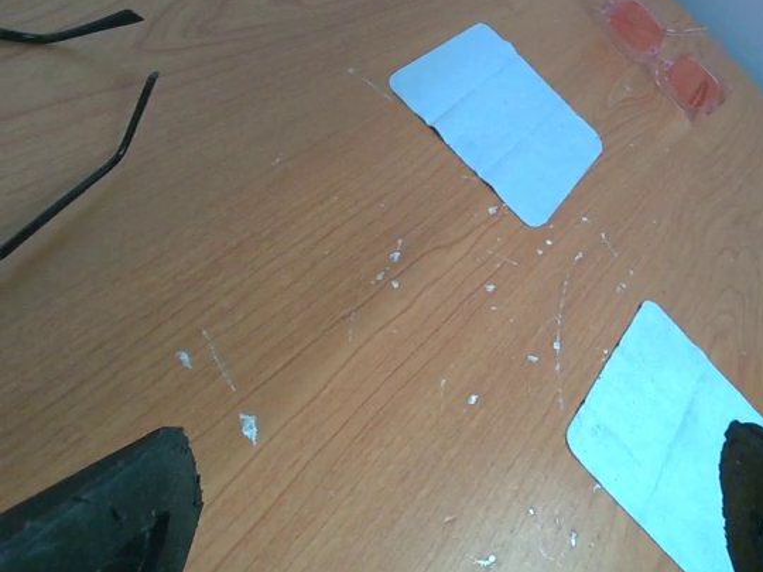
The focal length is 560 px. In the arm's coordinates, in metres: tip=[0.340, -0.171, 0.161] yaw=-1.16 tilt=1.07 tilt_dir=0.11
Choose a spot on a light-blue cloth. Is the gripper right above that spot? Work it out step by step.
Light-blue cloth: at (472, 88)
Spot straight below the gripper: (268, 537)
Gap right in the picture ~ 0.093 m
Gap up in the picture ~ 0.292 m
Picture right, in the arm's axes = (cos(yaw), sin(yaw)) = (cos(-1.16), sin(-1.16)) = (0.399, -0.917)
Picture up, in the arm's axes = (-sin(yaw), cos(yaw)) = (0.917, 0.399)
Move = gap right * picture right + gap up * picture up = 0.093 * (0.399, -0.917) + 0.292 * (0.917, 0.399) = (0.305, 0.031) m
Target = tip + move = (0.340, -0.171) + (0.305, 0.031) = (0.645, -0.140) m
Length of the move = sqrt(0.305**2 + 0.031**2) = 0.307 m
Lined up (within 0.02 m)? 0.307 >= 0.02, so no
